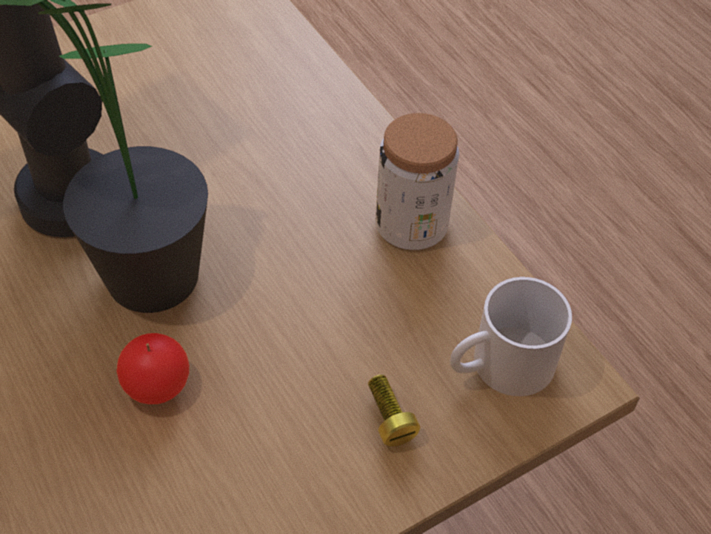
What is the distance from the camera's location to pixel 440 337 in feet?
3.466

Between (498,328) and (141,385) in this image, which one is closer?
(141,385)

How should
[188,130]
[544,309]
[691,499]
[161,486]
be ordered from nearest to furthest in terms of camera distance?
1. [161,486]
2. [544,309]
3. [188,130]
4. [691,499]

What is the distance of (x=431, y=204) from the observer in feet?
3.488

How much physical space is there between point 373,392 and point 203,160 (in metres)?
0.376

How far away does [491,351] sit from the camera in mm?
982

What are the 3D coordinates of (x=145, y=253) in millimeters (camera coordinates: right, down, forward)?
(-195, -13, 958)

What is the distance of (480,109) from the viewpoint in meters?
2.374

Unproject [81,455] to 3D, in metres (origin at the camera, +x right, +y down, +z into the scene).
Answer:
(-0.256, 0.176, 0.964)

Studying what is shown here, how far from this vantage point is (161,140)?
1.217 meters

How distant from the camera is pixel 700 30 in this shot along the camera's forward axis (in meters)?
2.570

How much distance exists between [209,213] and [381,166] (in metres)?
0.214

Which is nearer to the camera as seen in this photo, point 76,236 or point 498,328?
point 76,236

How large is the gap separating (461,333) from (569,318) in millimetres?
130

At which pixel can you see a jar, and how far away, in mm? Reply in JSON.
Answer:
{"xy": [416, 180], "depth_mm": 1032}

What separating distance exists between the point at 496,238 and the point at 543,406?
213 mm

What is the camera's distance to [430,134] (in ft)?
3.423

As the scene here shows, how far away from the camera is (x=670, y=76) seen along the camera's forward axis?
246.0 cm
